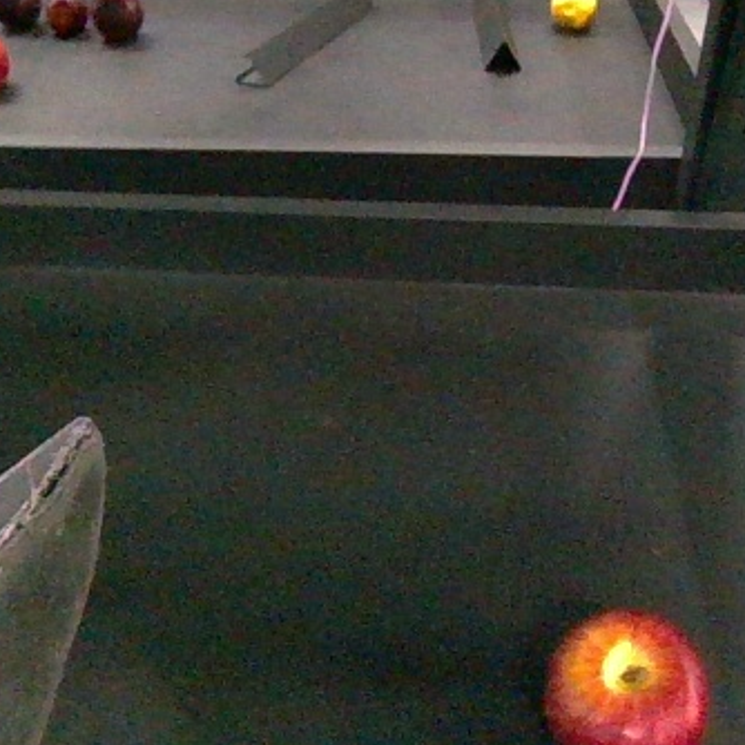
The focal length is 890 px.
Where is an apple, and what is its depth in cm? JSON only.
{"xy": [625, 694], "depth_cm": 41.8}
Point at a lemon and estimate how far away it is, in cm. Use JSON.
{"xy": [576, 1], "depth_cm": 132.0}
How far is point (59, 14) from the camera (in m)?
1.350
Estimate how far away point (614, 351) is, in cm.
73.0
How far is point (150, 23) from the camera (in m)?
1.399
